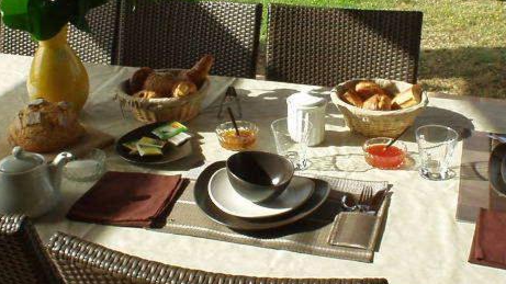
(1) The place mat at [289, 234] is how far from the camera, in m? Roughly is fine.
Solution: 2.12 metres
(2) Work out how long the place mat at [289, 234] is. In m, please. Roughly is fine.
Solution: 0.45 metres
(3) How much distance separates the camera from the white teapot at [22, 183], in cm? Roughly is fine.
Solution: 213 centimetres
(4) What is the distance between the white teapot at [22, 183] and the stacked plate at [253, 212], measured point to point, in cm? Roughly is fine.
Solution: 47 centimetres
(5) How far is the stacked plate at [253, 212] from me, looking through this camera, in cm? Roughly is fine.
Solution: 218 centimetres
